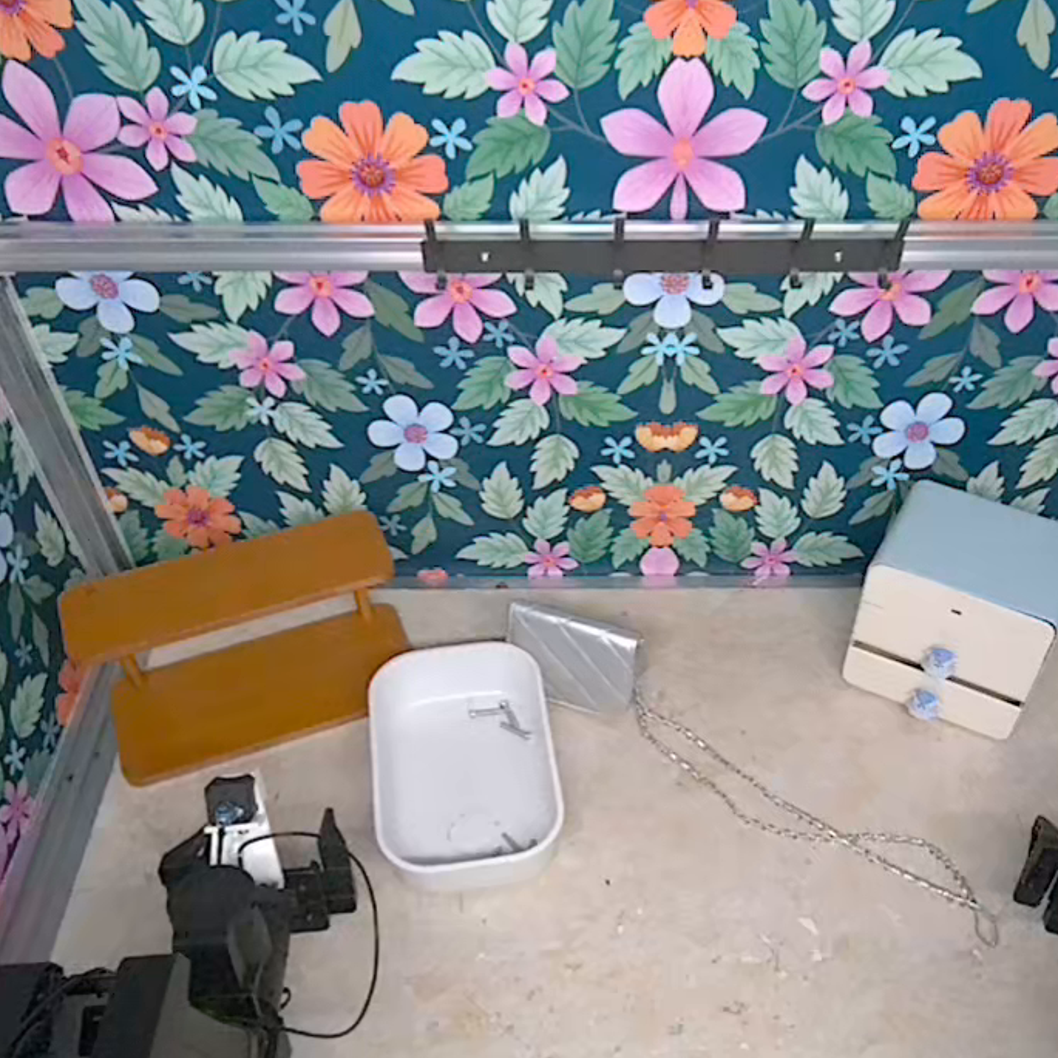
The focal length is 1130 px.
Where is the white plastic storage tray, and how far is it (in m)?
(461, 737), 1.101 m
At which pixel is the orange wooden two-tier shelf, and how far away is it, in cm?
(257, 640), 117.1 cm
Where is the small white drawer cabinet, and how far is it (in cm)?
(961, 601), 99.5 cm
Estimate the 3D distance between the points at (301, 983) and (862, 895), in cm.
48.8
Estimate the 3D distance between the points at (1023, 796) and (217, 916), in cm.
73.3
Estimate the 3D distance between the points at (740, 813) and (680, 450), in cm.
37.0
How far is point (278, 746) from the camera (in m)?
1.106
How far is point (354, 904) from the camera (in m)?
0.894
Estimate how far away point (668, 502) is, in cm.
118.9
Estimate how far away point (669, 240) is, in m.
0.957
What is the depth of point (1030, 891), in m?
0.874
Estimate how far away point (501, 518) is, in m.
1.196
